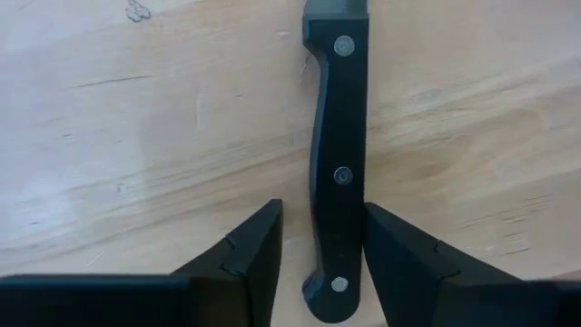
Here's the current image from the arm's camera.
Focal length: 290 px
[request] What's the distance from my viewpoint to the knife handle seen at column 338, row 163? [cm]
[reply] approx. 9.0 cm
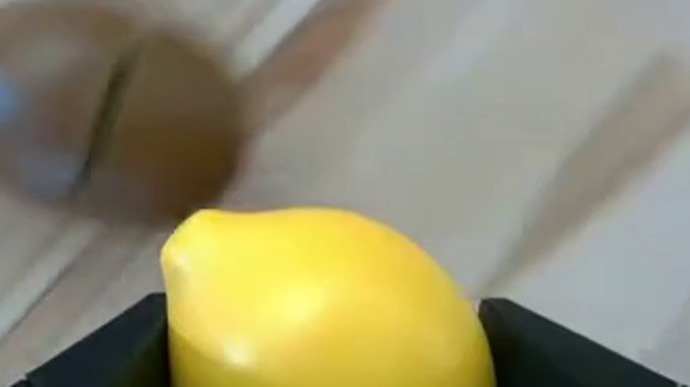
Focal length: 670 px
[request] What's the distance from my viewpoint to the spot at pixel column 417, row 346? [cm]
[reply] approx. 8.6 cm
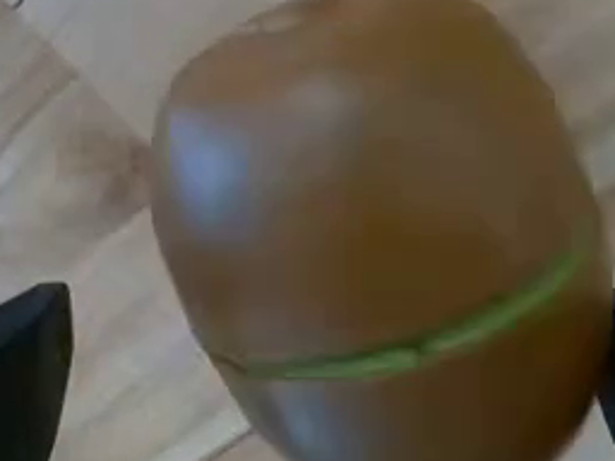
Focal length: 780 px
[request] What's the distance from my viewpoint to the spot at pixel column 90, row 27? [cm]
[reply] approx. 10.9 cm
